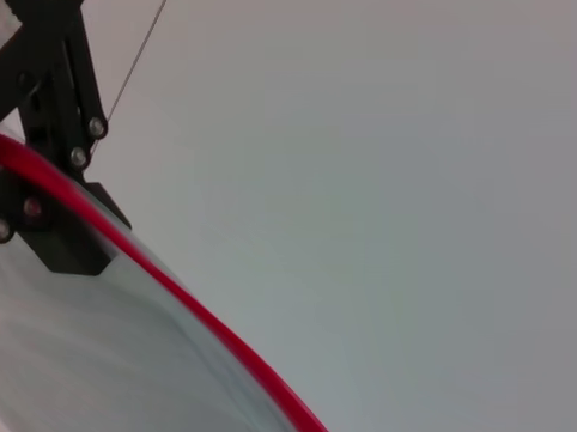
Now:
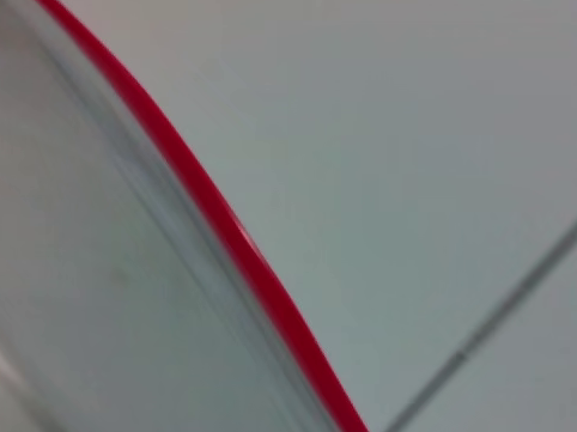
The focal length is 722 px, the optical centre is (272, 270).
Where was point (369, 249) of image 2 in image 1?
[455, 398]
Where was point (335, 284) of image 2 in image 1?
[421, 431]
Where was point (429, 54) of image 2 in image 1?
[512, 216]
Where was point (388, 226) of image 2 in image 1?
[474, 377]
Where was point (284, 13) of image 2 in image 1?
[372, 172]
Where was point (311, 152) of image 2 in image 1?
[397, 301]
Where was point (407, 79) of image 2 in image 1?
[492, 238]
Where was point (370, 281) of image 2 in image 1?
[456, 431]
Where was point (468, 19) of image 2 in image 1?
[550, 186]
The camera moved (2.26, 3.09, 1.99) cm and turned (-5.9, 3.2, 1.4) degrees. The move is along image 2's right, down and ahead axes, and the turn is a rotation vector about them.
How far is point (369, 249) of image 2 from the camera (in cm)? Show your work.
Match in image 1: (455, 398)
Lens distortion: small
Corrected for the turn = (455, 398) rotated by (5.9, -3.2, -1.4) degrees = (413, 317)
Disparity in y = 317 - 249 = 68 px
Pixels from centre = 317 - 270 = 47 px
Depth = (focal length * move down - pixels from centre * move ahead) / disparity = (722 * 3.09 - 47 * 1.99) / 68 = (2230.98 - 93.53) / 68 = 2137.45 / 68 = 31.4 cm
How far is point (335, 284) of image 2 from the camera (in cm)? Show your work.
Match in image 1: (421, 431)
Lens distortion: small
Corrected for the turn = (421, 431) rotated by (5.9, -3.2, -1.4) degrees = (380, 350)
Disparity in y = 350 - 284 = 66 px
Pixels from centre = 350 - 270 = 80 px
Depth = (focal length * move down - pixels from centre * move ahead) / disparity = (722 * 3.09 - 80 * 1.99) / 66 = (2230.98 - 159.2) / 66 = 2071.78 / 66 = 31.4 cm
